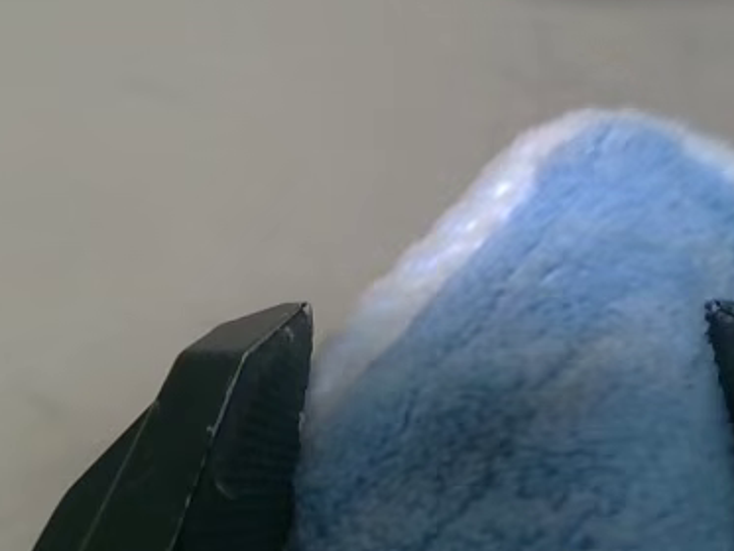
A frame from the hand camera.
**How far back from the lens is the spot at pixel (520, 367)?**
about 9.3 centimeters

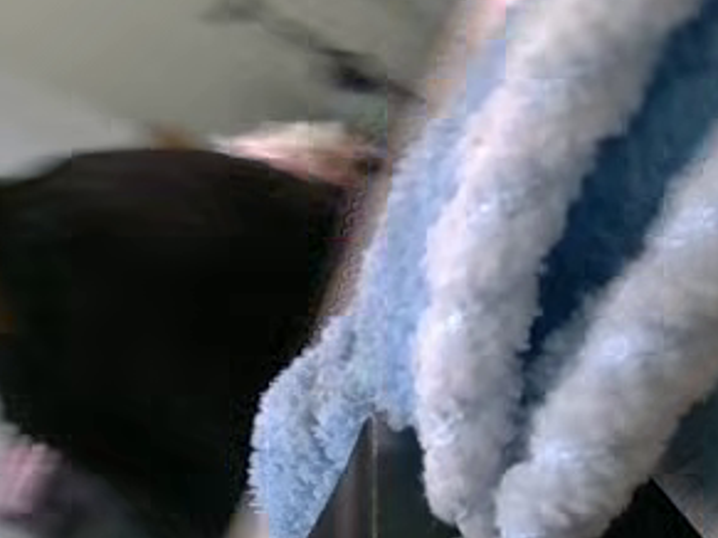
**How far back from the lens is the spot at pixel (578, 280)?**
about 6.6 centimeters

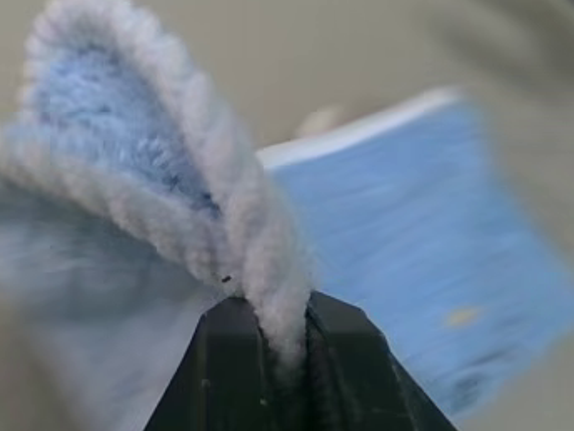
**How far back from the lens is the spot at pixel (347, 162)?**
about 25.5 centimeters

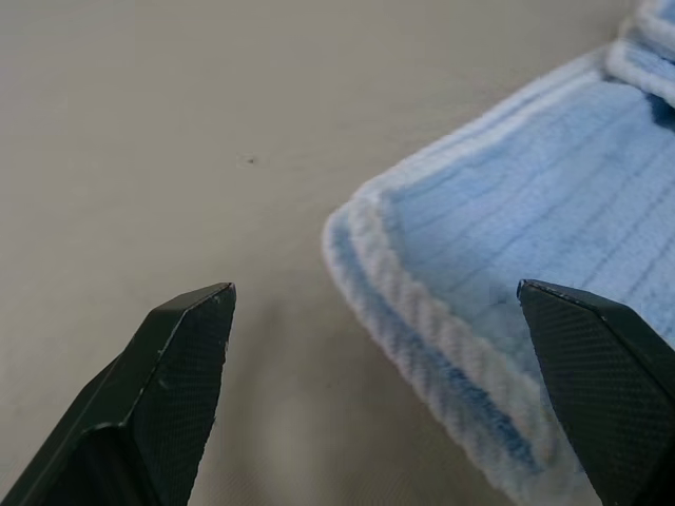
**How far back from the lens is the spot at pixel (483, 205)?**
about 13.6 centimeters

